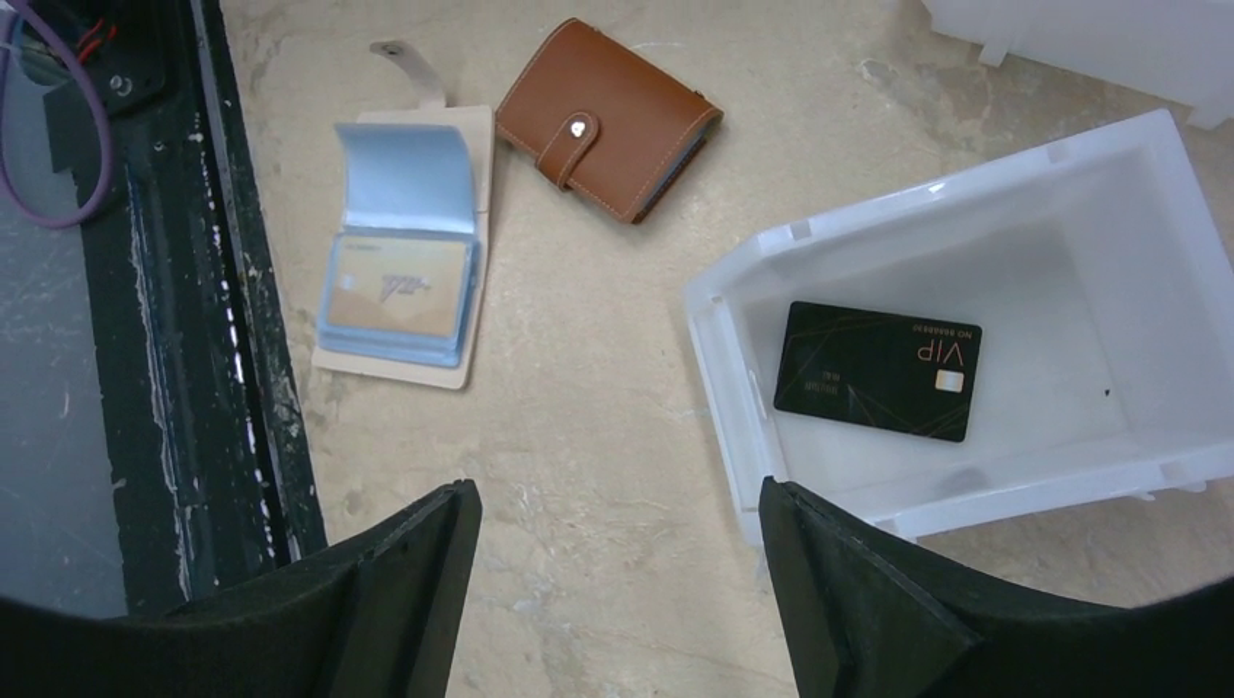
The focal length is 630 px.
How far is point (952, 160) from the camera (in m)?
0.299
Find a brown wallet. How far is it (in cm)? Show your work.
Pixel: (610, 124)
Edge pixels: (559, 186), (645, 61)
Size in pixels = √((645 − 559)² + (186 − 61)²) = 152 px
Real size ≈ 7.9 cm
Distance = focal length × real size / size in pixels = 630 × 7.9 / 152 = 32.7 cm
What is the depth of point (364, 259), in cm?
36.7
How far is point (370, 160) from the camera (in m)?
0.369
